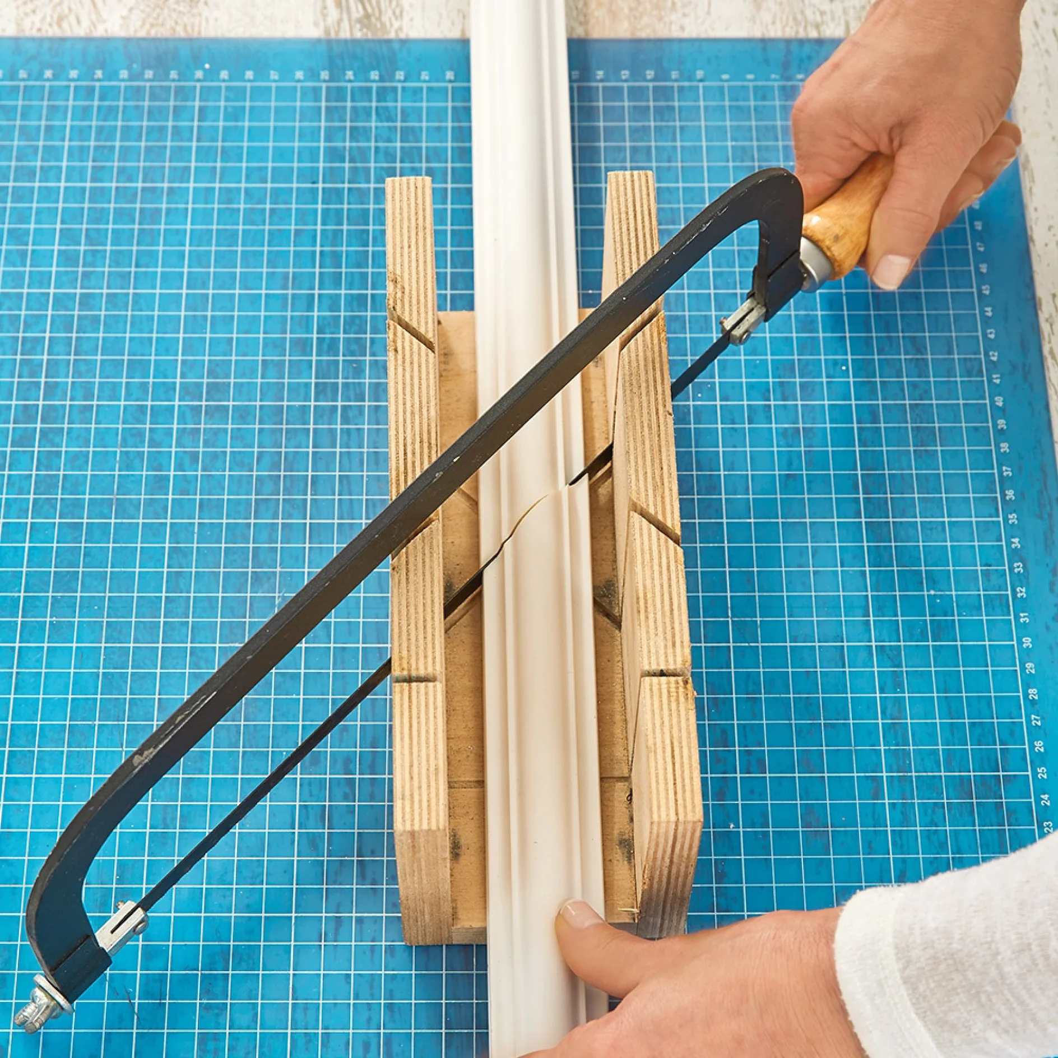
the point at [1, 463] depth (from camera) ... 72.7 centimeters
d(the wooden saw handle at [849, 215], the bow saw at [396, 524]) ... 22.9 centimeters
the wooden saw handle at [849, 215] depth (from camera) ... 66.8 centimeters
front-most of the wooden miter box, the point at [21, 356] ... the wooden miter box
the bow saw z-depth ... 55.9 centimeters
